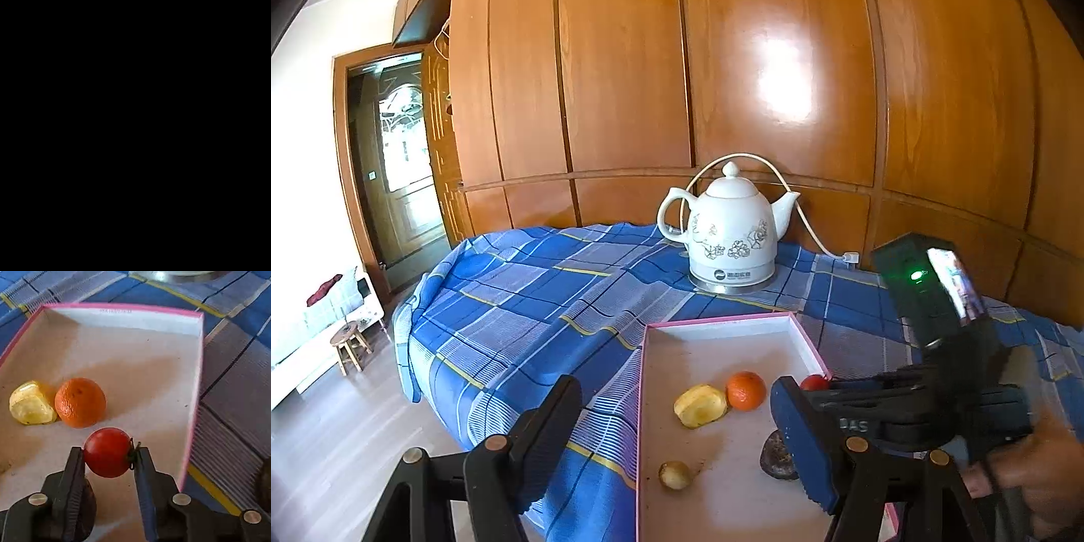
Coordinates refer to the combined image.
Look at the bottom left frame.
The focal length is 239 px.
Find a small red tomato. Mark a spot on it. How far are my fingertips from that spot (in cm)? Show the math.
Where the fingertips would meet: at (110, 456), depth ≈ 12.9 cm
Small red tomato: at (108, 451), depth ≈ 11.0 cm
Forward = object depth - fingertip depth = 11.0 - 12.9 = -1.9 cm
Right of the fingertips ≈ -0.1 cm
Down from the fingertips ≈ -0.8 cm
Total distance = sqrt(forward^2 + right^2 + down^2) = sqrt((-1.9)^2 + (-0.1)^2 + (-0.8)^2) = 2.1 cm
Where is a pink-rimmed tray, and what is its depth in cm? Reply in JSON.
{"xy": [125, 310], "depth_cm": 23.6}
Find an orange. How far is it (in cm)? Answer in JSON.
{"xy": [80, 402], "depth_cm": 17.3}
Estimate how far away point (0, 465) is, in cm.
18.8
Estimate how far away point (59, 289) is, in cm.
32.4
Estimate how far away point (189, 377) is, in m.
0.20
